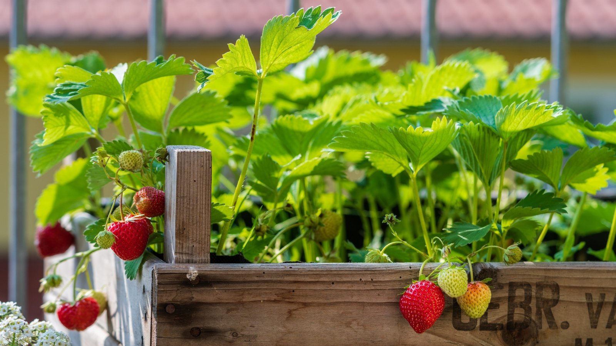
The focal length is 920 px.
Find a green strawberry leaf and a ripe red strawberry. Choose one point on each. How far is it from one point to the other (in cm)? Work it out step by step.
Green strawberry leaf: pixel (292, 37), depth ≈ 64.4 cm
Ripe red strawberry: pixel (422, 305), depth ≈ 63.2 cm
Difference in the image plane ≈ 20.7 cm
Depth difference = 64.4 − 63.2 = 1.2 cm
Distance = √(difference in the image plane² + depth difference²) = √(20.7² + 1.2²) = 20.7 cm
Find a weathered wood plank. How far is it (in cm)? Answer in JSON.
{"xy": [188, 204], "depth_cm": 63.1}
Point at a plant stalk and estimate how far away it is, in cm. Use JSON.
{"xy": [243, 168], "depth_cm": 66.5}
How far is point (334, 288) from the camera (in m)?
0.650
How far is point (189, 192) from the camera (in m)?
0.630
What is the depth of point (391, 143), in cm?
67.2
